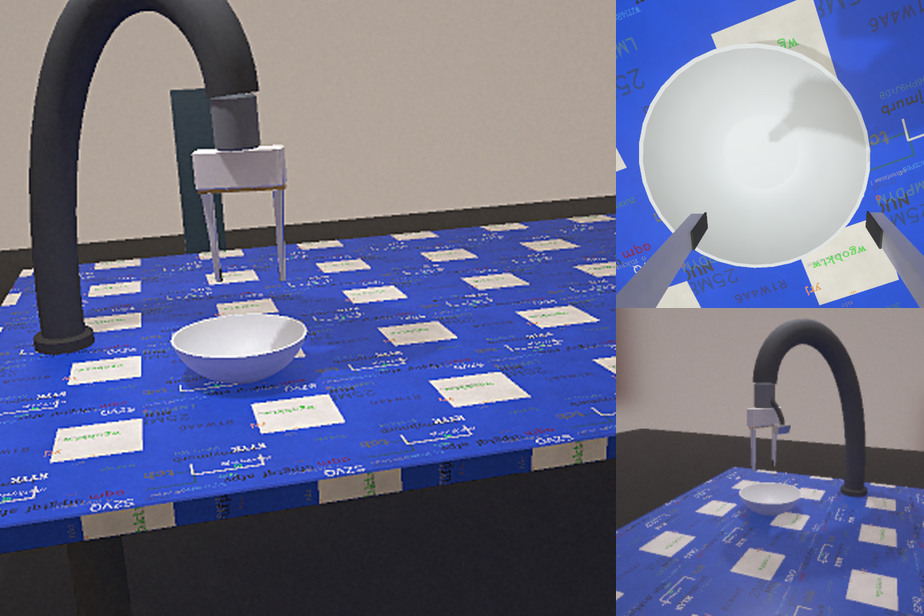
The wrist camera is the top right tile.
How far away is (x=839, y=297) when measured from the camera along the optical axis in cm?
27.4

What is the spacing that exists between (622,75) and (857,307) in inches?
14.05

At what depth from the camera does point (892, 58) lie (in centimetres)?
21.6

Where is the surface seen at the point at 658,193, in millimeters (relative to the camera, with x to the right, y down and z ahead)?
(-92, 32, 203)

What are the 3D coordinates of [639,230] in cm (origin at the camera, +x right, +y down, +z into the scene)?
(-14.0, 8.3, 26.7)

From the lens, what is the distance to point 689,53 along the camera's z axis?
0.226 meters

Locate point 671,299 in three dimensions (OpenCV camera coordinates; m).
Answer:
(-0.114, 0.170, 0.284)

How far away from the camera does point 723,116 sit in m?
0.229

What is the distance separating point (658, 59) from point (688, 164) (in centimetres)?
10.2

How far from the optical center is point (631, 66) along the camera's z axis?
0.231 metres

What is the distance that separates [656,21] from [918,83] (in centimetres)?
25.2

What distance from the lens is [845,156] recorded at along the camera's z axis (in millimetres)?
205

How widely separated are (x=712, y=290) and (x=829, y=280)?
13.7 cm

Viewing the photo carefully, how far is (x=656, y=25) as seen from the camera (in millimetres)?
222

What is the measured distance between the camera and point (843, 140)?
20.3 cm

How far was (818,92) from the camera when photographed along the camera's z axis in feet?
0.637
